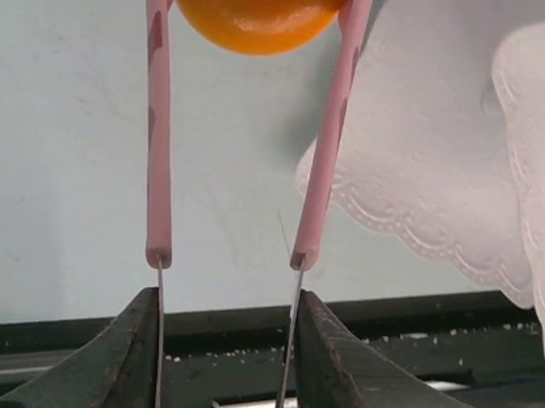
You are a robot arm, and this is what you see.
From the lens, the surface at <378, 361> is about 9.3 cm away.
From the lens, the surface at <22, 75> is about 31.6 cm away.
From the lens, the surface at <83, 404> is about 7.2 cm away.
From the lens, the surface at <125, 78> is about 33.4 cm away.
